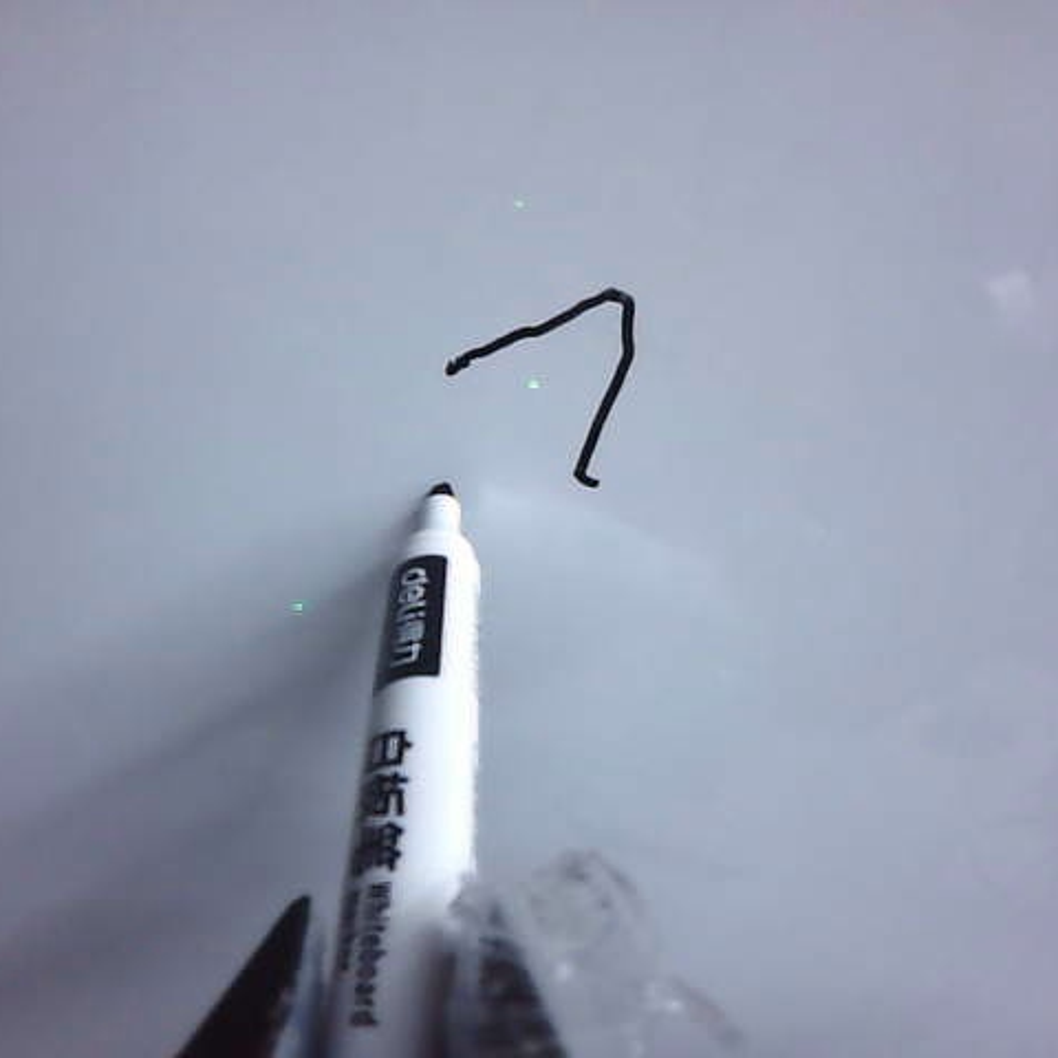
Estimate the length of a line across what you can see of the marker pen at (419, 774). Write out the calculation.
True size ≈ 1.4 cm
Endpoints: (362, 766), (476, 783)
Apparent size = √((476 - 362)² + (783 - 766)²) = 115 px
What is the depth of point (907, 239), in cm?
14.8
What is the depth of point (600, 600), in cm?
17.5
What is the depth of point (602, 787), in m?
0.182
